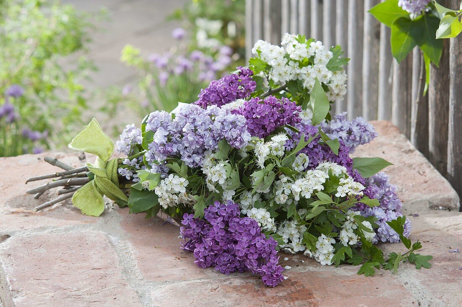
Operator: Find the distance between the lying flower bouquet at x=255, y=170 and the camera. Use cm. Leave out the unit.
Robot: 104.1
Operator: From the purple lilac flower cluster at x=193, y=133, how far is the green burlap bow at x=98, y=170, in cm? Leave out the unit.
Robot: 21.7
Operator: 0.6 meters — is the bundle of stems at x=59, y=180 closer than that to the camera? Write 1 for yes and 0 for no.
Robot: 0
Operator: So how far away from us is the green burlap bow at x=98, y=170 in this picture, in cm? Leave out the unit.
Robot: 114.8
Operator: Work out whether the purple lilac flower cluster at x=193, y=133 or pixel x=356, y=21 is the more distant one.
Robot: pixel x=356, y=21
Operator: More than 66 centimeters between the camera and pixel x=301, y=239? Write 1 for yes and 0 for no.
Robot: 1
